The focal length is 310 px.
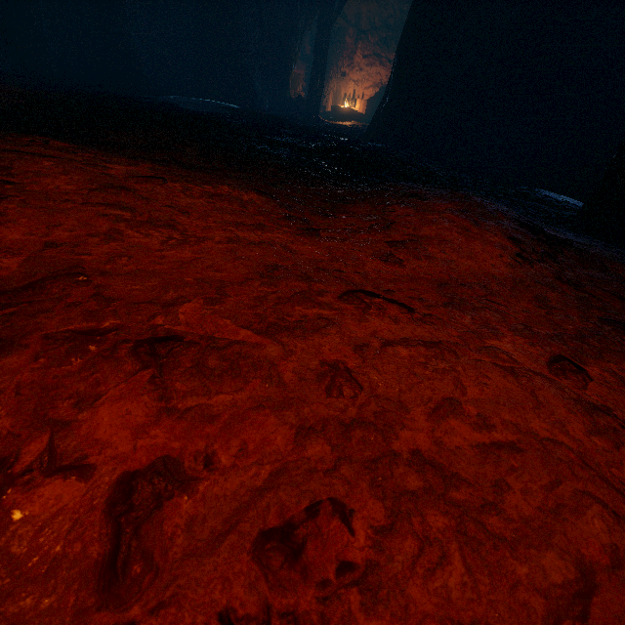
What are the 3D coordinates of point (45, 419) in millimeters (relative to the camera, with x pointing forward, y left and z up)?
(646, 552, -221)

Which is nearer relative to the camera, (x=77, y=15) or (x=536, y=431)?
(x=536, y=431)

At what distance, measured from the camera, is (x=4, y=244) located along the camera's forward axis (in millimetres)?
1112

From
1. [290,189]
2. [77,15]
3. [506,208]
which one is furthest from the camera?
[77,15]

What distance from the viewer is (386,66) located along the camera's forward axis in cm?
1490

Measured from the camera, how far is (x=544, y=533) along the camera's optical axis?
1.89 feet

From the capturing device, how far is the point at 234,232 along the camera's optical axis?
5.02 ft

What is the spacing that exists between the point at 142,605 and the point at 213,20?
11811mm

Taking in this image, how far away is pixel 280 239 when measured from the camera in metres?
1.64

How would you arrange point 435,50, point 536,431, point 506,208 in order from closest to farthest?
point 536,431 → point 506,208 → point 435,50

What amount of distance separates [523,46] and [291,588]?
8109mm

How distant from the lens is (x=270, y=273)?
50.0 inches

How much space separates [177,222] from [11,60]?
368 inches

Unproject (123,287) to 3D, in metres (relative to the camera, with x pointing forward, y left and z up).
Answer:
(1.04, 0.63, 0.08)

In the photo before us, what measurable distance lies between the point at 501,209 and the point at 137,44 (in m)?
10.1

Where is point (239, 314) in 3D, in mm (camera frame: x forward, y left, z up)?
(1021, 238, -8)

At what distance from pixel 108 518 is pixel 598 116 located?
8.11 meters

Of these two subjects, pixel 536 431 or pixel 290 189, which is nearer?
pixel 536 431

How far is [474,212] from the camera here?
253 centimetres

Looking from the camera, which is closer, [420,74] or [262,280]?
[262,280]

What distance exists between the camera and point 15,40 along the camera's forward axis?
6.52 meters

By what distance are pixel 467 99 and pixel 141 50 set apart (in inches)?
331

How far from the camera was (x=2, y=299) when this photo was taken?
0.90m
